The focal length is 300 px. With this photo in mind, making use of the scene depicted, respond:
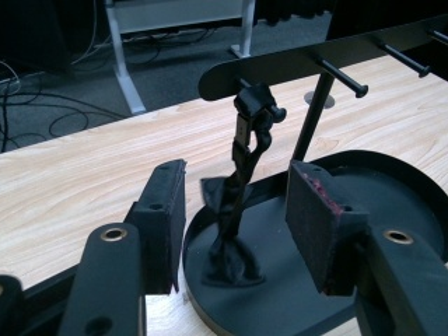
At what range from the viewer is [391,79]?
0.56 meters

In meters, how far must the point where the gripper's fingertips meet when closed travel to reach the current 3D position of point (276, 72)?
0.11

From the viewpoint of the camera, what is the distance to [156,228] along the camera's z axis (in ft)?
0.24

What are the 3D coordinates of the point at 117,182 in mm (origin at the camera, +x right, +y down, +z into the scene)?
(-129, 18, 359)

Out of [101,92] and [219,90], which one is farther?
[101,92]

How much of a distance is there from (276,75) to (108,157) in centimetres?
26.8

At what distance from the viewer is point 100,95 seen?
1.52 metres

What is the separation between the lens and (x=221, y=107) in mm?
473

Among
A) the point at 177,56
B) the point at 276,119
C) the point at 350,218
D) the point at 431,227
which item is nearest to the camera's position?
the point at 350,218

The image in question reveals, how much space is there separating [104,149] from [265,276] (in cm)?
25.8

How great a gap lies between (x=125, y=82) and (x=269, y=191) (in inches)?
54.77

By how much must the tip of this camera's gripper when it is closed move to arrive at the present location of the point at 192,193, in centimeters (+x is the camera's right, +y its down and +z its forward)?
(-4.1, 2.3, 24.3)

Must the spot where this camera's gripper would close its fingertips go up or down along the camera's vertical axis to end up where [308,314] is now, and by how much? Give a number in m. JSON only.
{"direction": "down", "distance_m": 0.123}

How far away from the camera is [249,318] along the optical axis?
0.27 m

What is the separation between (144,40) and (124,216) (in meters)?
1.87

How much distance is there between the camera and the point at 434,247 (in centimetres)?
32.8

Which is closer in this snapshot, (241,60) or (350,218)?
(350,218)

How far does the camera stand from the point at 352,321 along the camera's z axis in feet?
0.90

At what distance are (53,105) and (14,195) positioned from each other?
1.30 meters

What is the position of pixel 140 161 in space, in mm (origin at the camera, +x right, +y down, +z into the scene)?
(-107, -8, 385)

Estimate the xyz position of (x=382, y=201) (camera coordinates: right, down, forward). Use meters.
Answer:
(0.186, 0.039, 0.365)

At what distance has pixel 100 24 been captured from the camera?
5.433 ft

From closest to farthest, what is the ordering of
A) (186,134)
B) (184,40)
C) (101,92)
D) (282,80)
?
(282,80), (186,134), (101,92), (184,40)

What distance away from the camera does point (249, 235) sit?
1.056ft

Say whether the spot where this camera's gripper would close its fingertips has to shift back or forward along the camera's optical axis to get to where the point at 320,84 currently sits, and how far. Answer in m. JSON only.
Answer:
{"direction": "forward", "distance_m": 0.133}

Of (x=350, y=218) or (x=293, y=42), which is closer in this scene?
(x=350, y=218)

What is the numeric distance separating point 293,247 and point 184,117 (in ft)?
0.79
